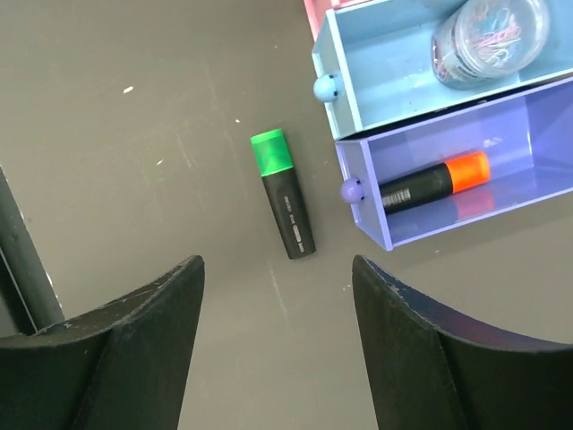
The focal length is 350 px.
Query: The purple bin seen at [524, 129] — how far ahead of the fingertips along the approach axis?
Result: 16.8cm
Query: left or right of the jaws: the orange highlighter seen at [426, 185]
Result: right
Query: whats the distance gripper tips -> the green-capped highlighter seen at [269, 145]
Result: 14.8cm
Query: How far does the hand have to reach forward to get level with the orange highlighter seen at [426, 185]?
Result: 12.1cm
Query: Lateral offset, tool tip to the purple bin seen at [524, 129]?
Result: 20.8cm to the right
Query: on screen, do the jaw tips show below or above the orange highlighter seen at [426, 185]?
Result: below
